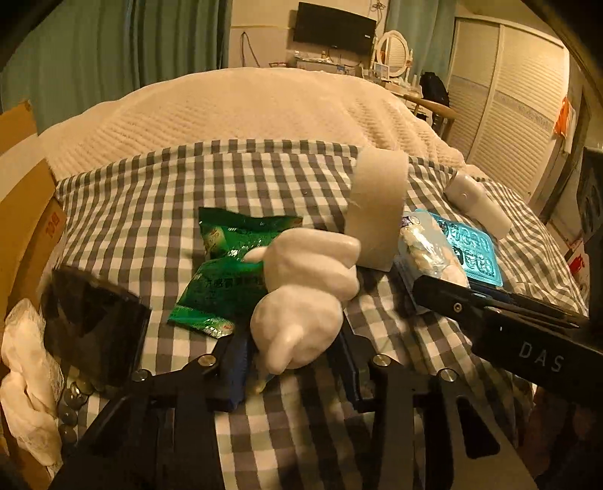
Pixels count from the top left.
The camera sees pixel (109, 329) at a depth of 3 inches.
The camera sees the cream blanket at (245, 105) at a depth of 10 inches.
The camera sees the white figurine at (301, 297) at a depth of 3 inches.
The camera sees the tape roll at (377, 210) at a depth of 4 inches.
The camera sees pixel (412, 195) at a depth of 8 inches.
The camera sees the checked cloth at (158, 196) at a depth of 7 inches.
